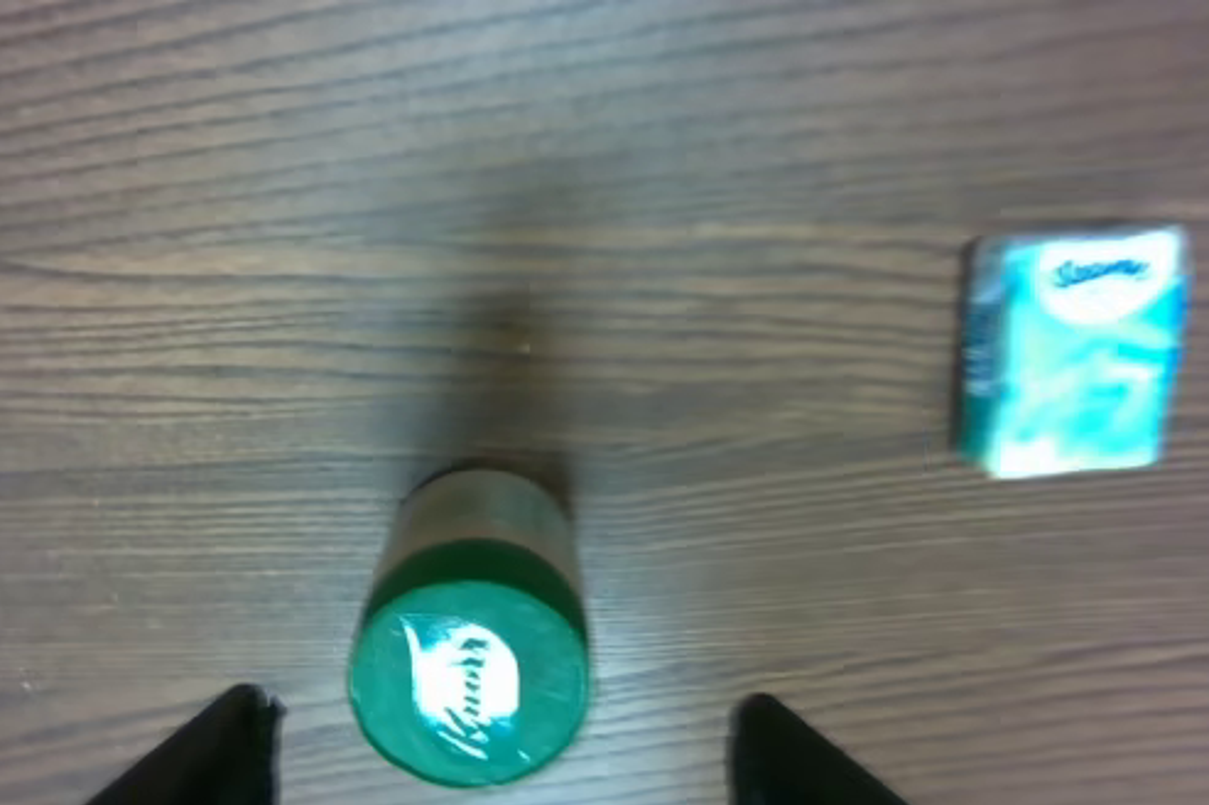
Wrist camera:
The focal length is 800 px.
If you scanned the image starting at its right edge, which would you reach last, the Kleenex pack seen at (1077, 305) or the green-lidded jar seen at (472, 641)? Answer: the green-lidded jar
Horizontally in the camera view, the space between the Kleenex pack and the green-lidded jar lies on which side of the Kleenex pack, right or left? Answer: left
